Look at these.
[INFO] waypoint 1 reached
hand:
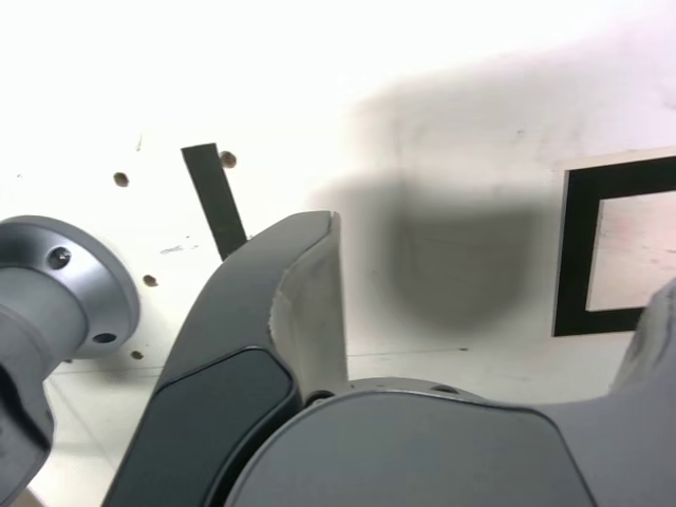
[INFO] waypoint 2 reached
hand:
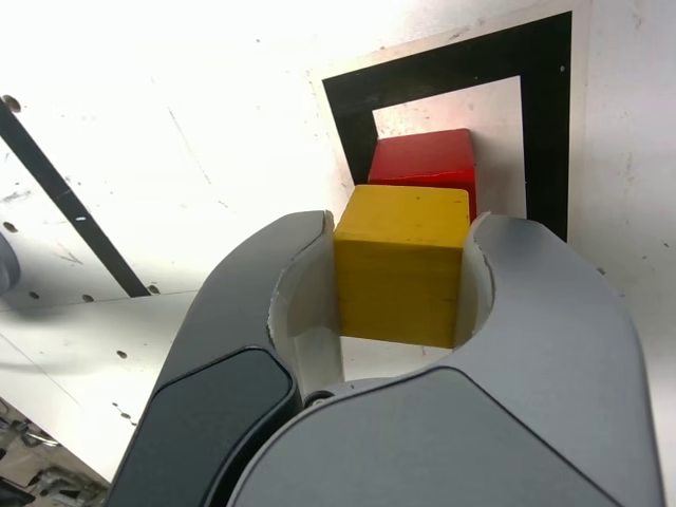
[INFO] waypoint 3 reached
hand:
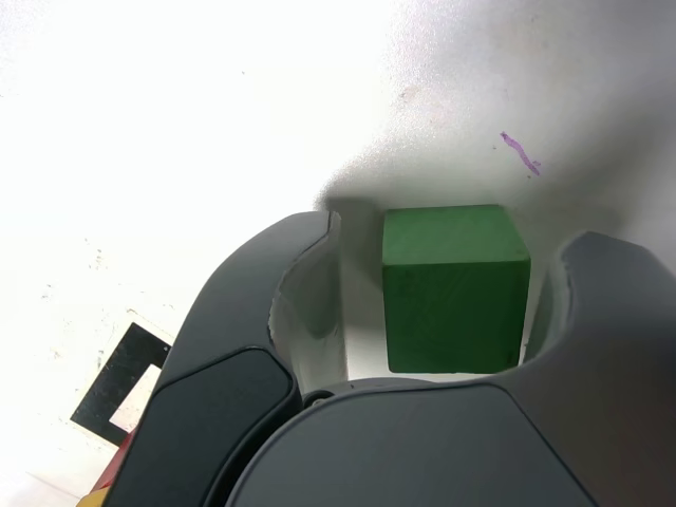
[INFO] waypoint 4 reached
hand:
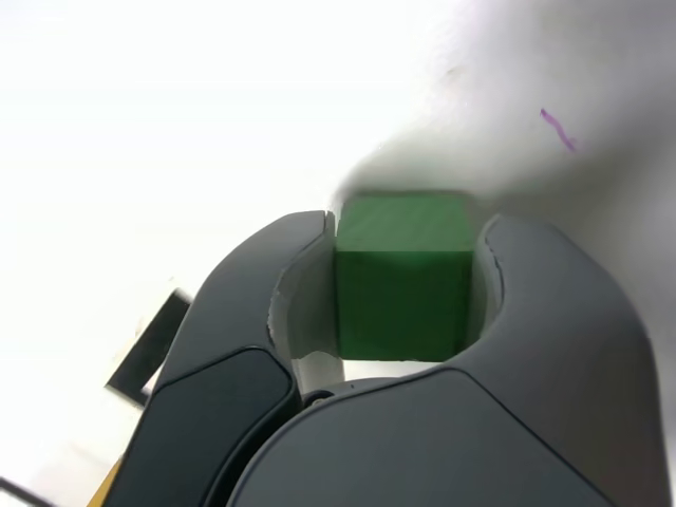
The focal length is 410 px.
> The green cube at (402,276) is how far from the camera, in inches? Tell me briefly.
Around 4.5 in.
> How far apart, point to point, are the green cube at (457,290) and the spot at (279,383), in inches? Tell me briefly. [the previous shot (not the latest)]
2.6 in
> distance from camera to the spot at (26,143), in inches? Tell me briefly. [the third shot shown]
Looks like 6.1 in.
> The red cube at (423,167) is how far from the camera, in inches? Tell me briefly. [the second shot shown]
I'd say 6.2 in.
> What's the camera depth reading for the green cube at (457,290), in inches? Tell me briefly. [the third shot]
Looks like 4.5 in.
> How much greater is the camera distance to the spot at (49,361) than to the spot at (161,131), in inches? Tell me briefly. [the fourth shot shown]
by 3.2 in
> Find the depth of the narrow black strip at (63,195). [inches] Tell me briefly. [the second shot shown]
Roughly 9.9 in.
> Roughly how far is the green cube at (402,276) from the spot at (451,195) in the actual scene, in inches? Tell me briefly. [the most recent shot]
The distance is about 2.2 in.
